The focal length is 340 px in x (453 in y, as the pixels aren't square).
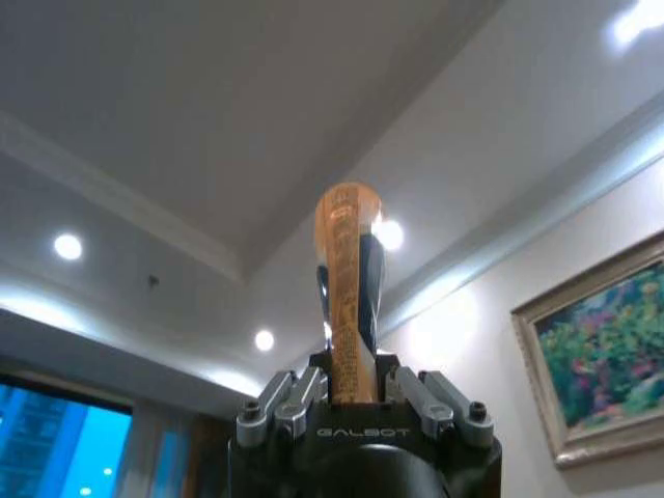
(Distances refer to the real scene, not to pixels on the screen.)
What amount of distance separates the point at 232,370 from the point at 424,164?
2.494 metres

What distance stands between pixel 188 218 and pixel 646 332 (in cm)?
265.9

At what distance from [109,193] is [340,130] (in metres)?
1.488

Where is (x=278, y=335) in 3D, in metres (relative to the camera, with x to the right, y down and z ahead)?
(-0.537, 0.579, 3.212)

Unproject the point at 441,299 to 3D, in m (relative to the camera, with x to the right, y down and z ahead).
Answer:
(0.785, 0.247, 2.479)

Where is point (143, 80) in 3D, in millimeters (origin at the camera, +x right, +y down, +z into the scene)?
(-983, -671, 1720)

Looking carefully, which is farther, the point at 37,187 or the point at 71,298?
the point at 71,298

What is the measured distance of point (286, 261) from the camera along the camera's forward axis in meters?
2.524

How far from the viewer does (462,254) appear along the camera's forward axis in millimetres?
2426

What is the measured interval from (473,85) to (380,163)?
574 mm

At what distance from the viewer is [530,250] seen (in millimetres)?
2085

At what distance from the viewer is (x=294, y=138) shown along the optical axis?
1.994 metres

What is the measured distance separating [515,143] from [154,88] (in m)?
1.995

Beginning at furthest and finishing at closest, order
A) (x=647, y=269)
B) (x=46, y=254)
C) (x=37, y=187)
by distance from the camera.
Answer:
1. (x=46, y=254)
2. (x=37, y=187)
3. (x=647, y=269)

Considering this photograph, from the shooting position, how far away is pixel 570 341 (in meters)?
1.760

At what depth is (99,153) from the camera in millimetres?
1993

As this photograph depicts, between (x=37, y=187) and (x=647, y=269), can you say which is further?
(x=37, y=187)

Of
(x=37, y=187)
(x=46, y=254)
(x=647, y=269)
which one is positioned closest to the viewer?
(x=647, y=269)

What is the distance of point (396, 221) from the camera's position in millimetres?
2295

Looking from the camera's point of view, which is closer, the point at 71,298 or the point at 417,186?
the point at 417,186

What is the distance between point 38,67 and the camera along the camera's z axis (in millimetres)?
1657

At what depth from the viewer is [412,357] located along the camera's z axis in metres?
2.490

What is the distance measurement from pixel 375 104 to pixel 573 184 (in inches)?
48.97
